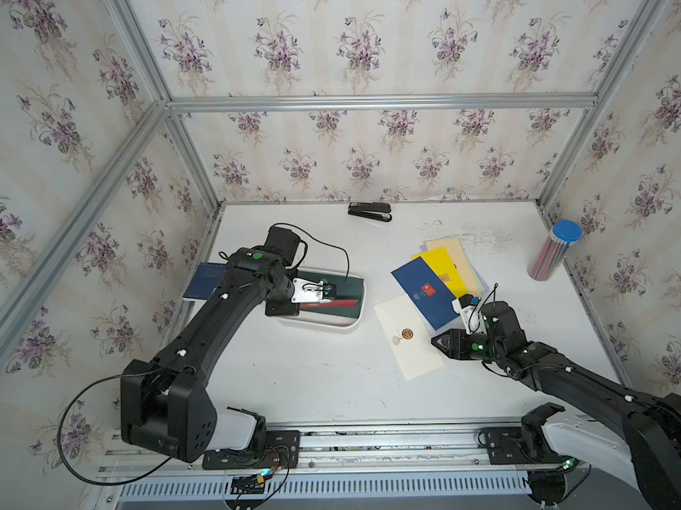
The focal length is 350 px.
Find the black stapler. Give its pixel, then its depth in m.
(377, 211), 1.183 m
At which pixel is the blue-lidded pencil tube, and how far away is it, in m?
(547, 258), 0.953 m
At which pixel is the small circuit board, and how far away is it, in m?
(247, 482), 0.716 m
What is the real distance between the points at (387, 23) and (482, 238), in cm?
68.6
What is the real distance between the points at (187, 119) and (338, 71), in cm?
47.0
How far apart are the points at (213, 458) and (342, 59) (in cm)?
98.8
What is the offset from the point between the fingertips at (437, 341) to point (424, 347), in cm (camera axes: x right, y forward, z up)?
-2.6, 3.9, -2.7
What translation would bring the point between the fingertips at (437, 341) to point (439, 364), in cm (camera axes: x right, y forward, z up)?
1.0, 1.5, -6.2
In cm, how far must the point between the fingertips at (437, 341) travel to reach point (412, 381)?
11.4
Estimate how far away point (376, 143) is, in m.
1.10
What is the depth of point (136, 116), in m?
0.87
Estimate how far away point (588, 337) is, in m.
0.94
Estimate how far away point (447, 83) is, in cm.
96.4
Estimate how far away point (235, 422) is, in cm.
58.3
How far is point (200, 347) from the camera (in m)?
0.45
